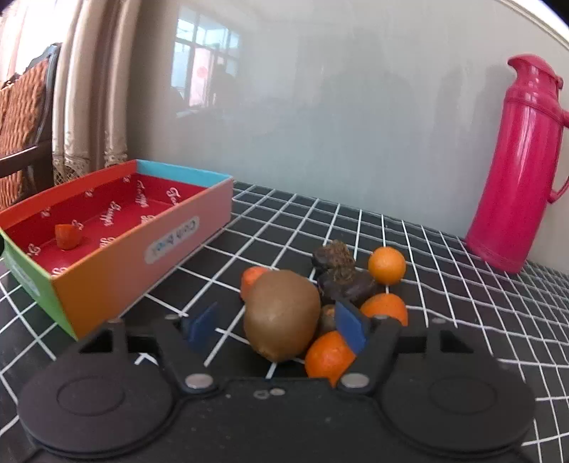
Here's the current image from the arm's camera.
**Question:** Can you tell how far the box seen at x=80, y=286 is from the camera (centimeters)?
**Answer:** 12.7cm

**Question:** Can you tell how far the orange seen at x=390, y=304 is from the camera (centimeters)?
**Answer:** 16.8cm

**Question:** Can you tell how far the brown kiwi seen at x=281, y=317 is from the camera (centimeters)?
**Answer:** 15.0cm

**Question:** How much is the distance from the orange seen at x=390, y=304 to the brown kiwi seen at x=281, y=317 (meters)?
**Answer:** 0.078m

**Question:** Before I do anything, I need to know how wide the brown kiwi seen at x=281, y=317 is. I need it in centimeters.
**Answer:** 4.6cm

